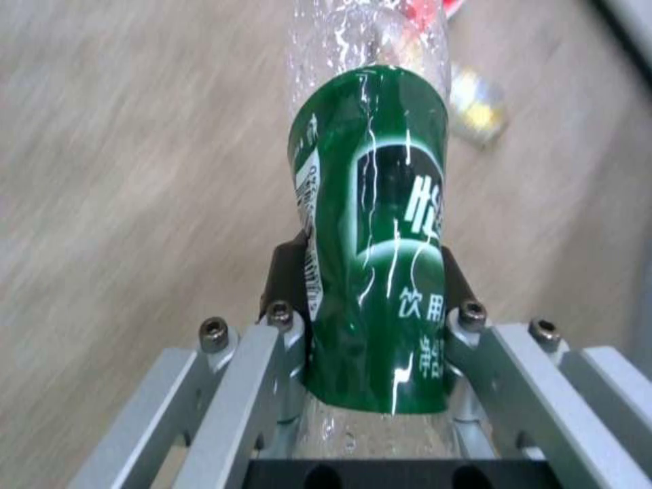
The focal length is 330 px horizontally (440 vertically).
| the bottle located at (370,231) to the point at (3,182) dist | 0.255 meters |
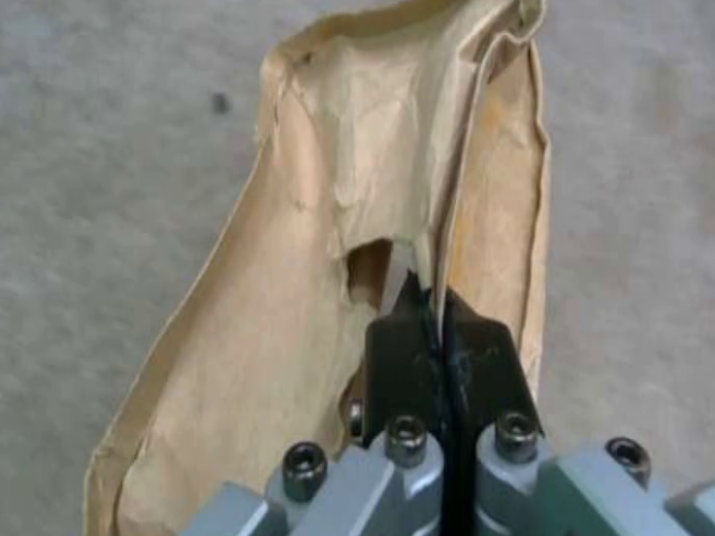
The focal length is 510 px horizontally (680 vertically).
| the point at (687,330) to the paper bag located at (362,236) dist | 0.330 meters |
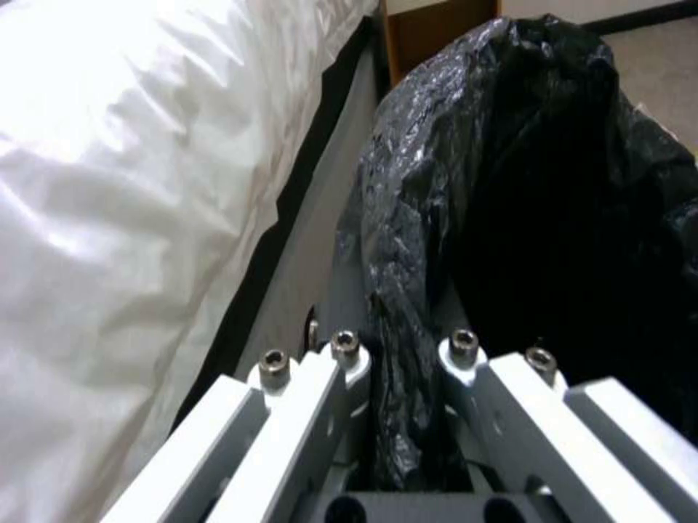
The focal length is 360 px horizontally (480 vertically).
| the glossy black bag located at (509,181) to the point at (25,234) dist | 0.300 meters |
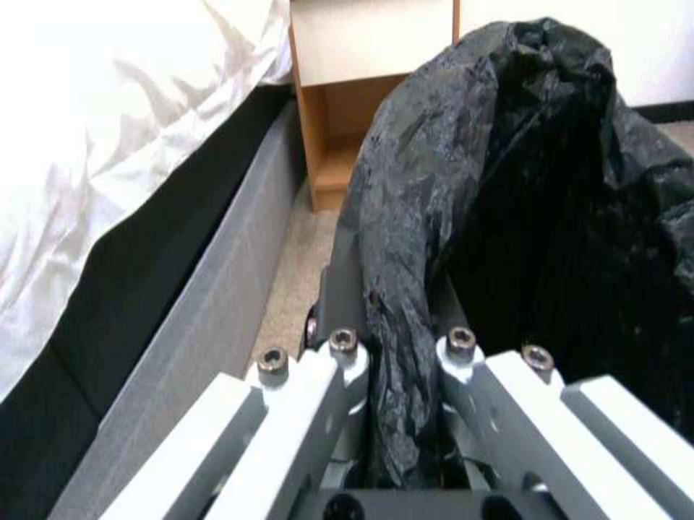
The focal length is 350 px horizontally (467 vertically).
| the crinkly black bag located at (507,181) to the point at (649,250) dist | 0.072 meters |
